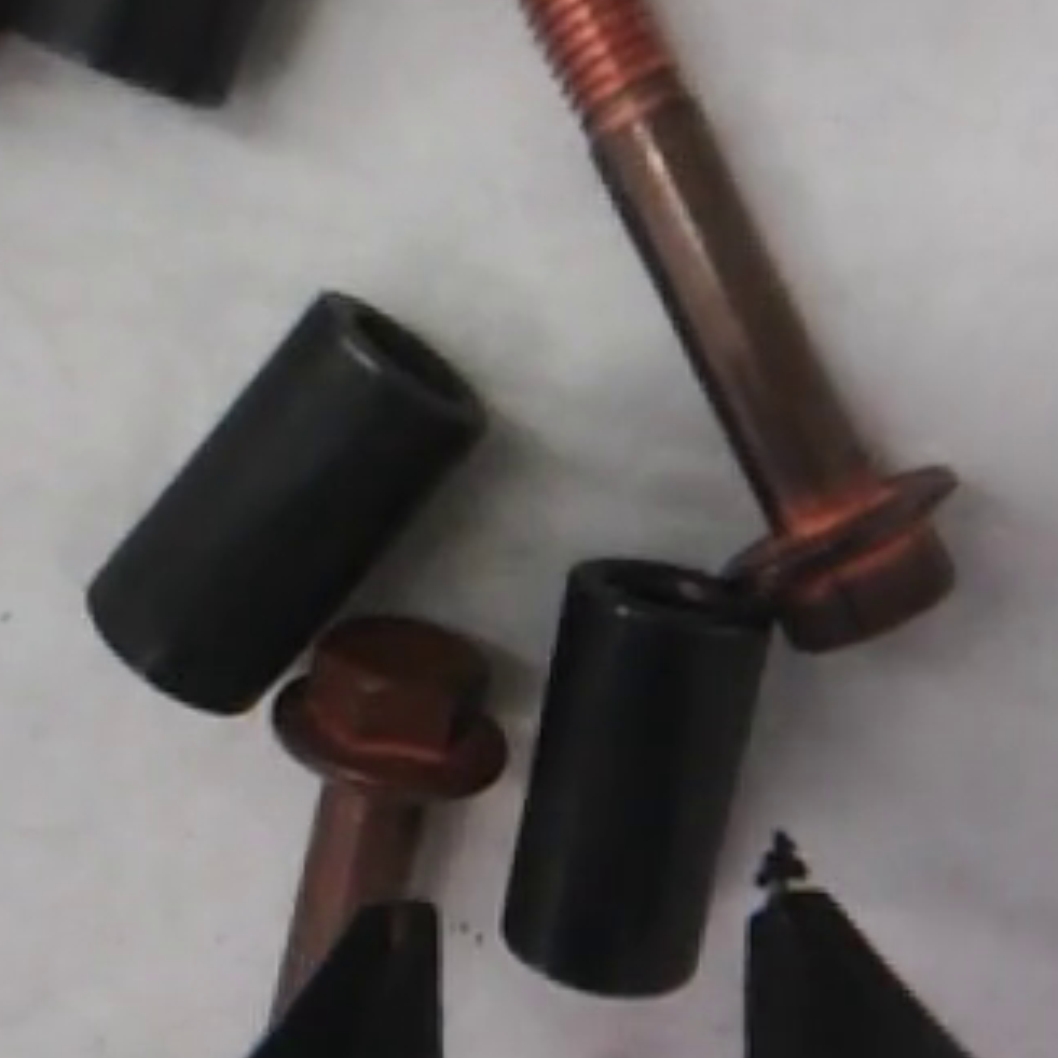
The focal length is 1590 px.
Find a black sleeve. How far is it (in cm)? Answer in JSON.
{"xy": [632, 755], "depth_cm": 12.9}
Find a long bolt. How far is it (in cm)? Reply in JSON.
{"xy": [690, 218], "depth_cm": 12.5}
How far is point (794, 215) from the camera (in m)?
0.135
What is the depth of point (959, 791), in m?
0.144
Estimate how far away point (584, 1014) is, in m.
0.152
